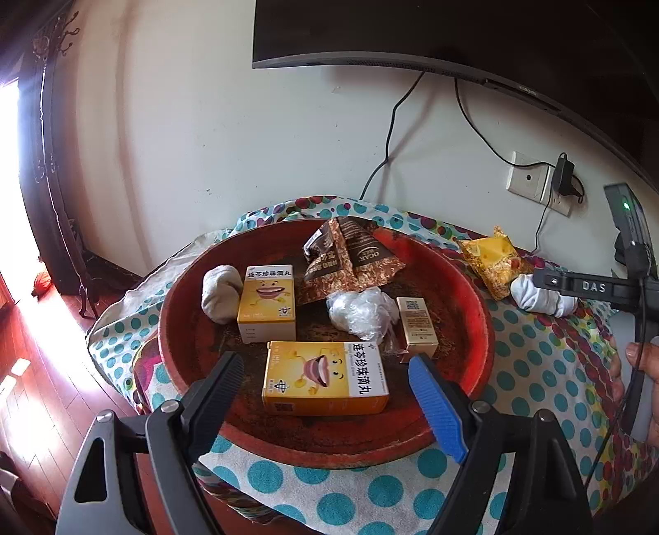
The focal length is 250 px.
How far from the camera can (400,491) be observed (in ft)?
0.401

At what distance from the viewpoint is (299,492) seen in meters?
0.123

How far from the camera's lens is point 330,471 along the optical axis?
0.449 feet

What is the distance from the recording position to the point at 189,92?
0.475m

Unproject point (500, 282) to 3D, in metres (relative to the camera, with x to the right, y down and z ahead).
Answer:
(0.246, -0.003, 0.295)

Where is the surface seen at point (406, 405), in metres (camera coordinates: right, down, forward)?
(0.064, 0.097, 0.178)

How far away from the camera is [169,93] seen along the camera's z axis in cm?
48.7

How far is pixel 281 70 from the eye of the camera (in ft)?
1.305

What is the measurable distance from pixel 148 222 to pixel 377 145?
90.9 centimetres

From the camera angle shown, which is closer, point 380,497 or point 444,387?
point 444,387

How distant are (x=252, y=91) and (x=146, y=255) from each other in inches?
35.35

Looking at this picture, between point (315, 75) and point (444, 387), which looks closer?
point (444, 387)

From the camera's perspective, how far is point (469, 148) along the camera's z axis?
37.4 centimetres

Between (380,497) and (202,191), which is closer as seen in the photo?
(380,497)

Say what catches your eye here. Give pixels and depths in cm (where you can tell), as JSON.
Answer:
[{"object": "plugged adapter", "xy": [563, 175]}, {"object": "wall socket", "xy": [531, 178], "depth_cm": 34.2}, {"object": "dark screen", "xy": [473, 37]}]

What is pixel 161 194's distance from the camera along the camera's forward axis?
2.355 feet

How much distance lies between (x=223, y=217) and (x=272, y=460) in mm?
688

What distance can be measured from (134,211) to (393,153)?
103.9 cm
